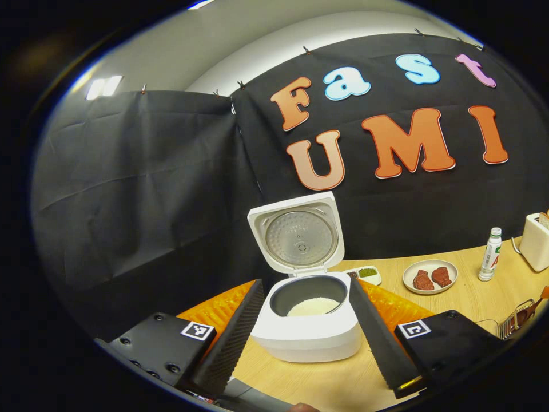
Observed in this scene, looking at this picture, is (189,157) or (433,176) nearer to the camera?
(433,176)

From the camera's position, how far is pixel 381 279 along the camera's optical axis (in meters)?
0.53

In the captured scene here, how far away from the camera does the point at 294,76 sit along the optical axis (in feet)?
2.64

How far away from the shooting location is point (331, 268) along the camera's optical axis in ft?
2.62

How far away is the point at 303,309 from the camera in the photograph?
46.2 cm

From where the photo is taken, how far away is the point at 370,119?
616 millimetres

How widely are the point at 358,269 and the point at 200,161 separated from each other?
3.176 feet

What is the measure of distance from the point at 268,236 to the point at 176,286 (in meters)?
0.57

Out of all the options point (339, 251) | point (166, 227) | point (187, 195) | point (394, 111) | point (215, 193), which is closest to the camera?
point (339, 251)

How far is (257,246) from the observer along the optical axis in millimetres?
1083

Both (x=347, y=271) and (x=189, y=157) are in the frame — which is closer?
(x=347, y=271)

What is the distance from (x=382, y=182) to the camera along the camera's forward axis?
669mm

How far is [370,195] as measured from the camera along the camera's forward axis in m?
0.72

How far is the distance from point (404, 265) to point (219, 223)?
89.7 centimetres

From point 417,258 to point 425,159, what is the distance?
47.3 centimetres

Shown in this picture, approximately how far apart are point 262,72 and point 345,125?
2.706ft

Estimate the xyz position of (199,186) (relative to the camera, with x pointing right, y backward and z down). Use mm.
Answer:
(-383, -867, -112)

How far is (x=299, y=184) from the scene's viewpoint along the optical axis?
1020 millimetres

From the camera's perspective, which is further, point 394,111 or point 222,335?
point 394,111

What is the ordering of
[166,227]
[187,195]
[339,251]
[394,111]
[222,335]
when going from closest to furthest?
[222,335], [339,251], [394,111], [166,227], [187,195]

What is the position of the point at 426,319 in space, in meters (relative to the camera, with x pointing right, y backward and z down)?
(0.073, -0.050, 0.067)

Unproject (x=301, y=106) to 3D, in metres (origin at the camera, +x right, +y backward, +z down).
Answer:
(0.121, -0.849, -0.615)

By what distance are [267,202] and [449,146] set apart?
3.447ft
